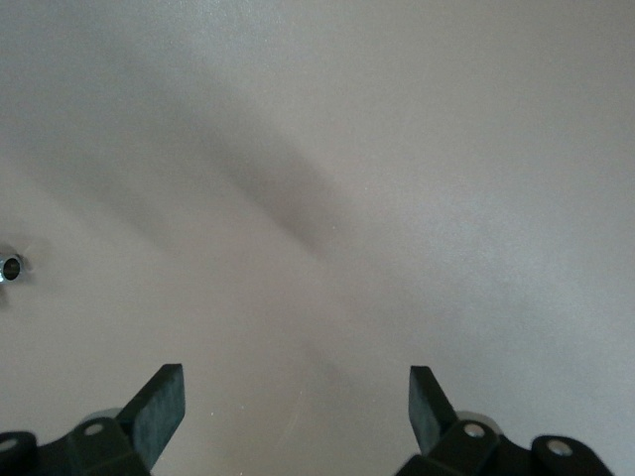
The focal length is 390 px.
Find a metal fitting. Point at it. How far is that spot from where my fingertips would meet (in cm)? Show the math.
Where the fingertips would meet: at (296, 387), depth ≈ 16.4 cm
Metal fitting: at (12, 265), depth ≈ 24.5 cm
Ahead = object depth − fingertip depth = 24.5 − 16.4 = 8.1 cm
Right of the fingertips ≈ -18.8 cm
Down from the fingertips ≈ -4.7 cm
Total distance = √(ahead² + right² + down²) = √(8.1² + (-18.8)² + (-4.7)²) = 21.0 cm
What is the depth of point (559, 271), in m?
0.25
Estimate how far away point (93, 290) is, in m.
0.26
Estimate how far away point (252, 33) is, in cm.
21.2
